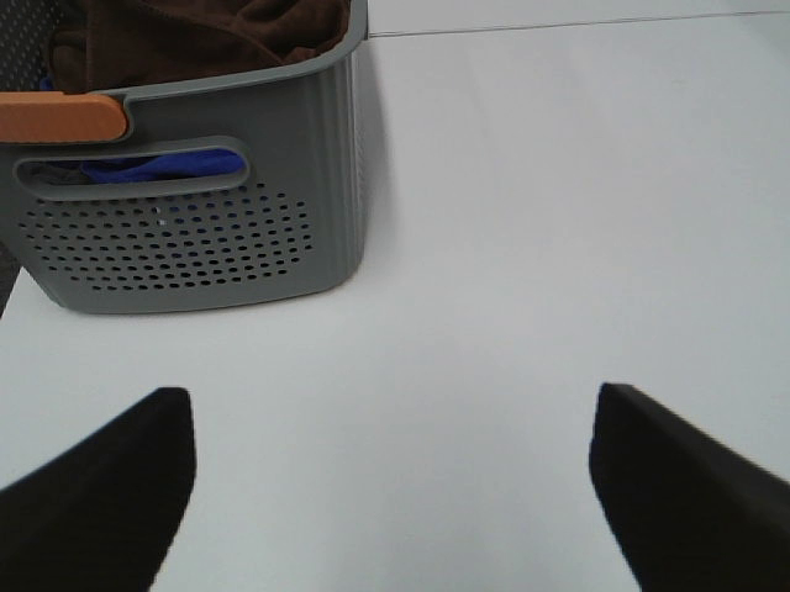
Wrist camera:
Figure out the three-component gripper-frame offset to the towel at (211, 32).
132 mm left, then 75 mm up, then 401 mm forward

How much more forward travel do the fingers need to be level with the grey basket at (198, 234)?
260 mm

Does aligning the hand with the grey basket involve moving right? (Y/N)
N

